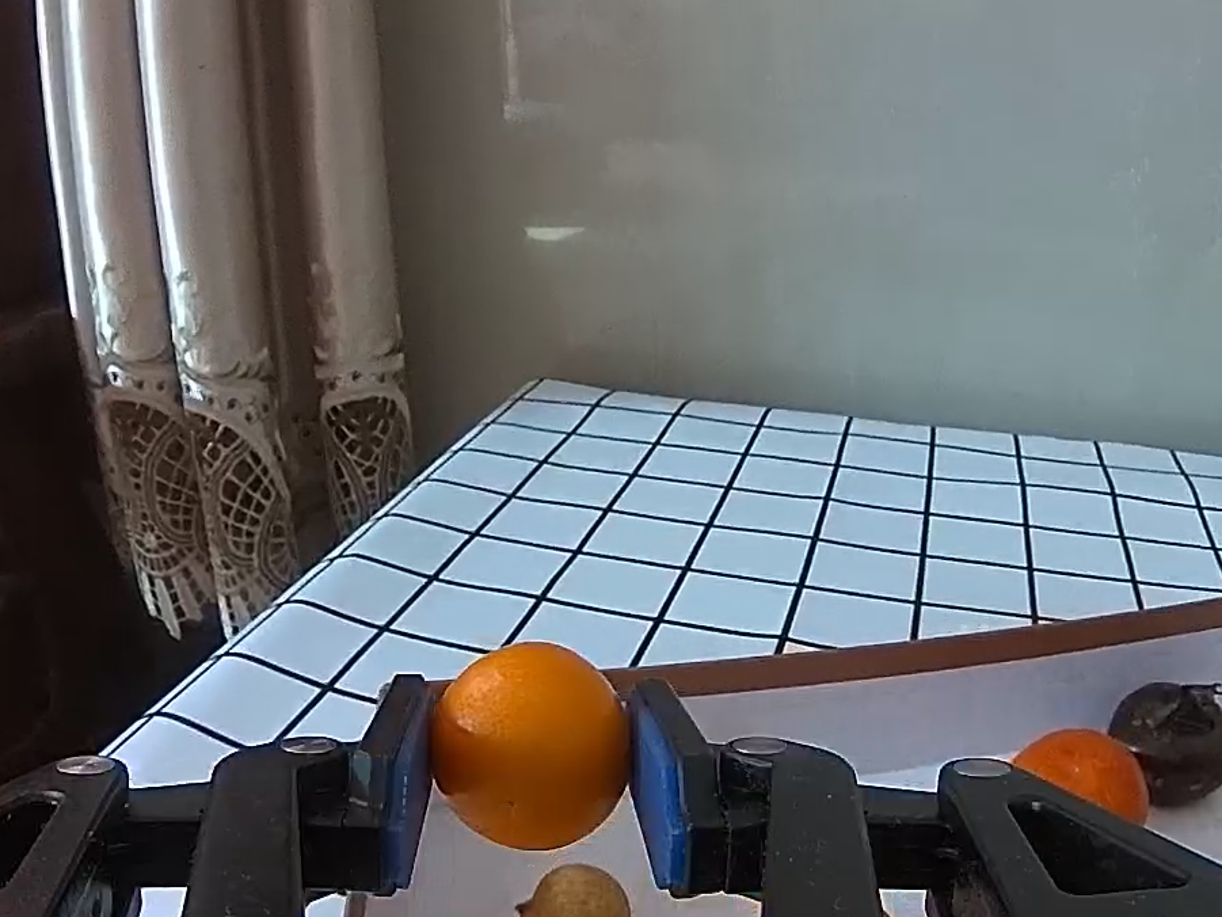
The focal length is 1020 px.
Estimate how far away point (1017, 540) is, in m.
0.415
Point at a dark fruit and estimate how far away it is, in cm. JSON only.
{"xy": [1177, 730], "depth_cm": 24.7}
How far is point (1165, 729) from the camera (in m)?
0.249
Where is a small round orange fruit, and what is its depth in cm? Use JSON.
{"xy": [529, 737], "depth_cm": 13.5}
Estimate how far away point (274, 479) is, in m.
0.596
